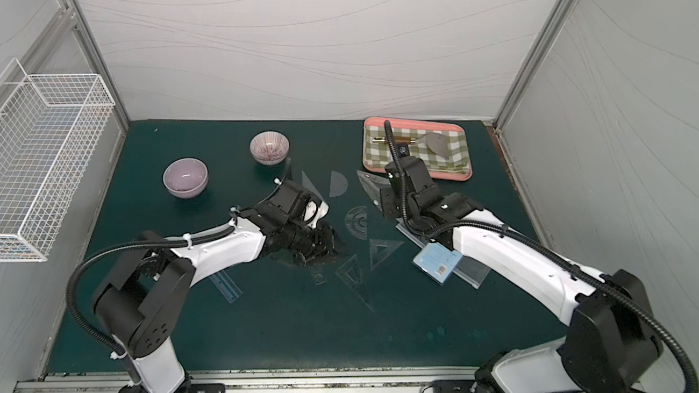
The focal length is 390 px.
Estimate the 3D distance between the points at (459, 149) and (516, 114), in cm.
23.3
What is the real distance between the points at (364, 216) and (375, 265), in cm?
14.1
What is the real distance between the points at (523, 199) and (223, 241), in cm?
90.2
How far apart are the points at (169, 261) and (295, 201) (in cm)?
27.2
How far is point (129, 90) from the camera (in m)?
1.17
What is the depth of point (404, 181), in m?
0.66
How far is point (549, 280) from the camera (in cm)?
47.3
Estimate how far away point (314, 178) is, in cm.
110.3
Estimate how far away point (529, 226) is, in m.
1.02
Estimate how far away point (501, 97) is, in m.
1.21
